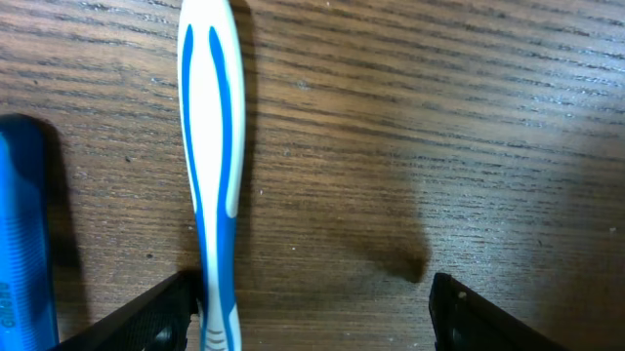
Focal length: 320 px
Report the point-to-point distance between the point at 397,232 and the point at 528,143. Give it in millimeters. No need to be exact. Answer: 42mm
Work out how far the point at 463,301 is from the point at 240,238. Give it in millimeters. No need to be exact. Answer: 60mm
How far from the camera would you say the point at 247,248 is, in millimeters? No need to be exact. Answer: 93mm
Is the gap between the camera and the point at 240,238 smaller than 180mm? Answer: Yes
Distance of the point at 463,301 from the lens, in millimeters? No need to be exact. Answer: 75mm
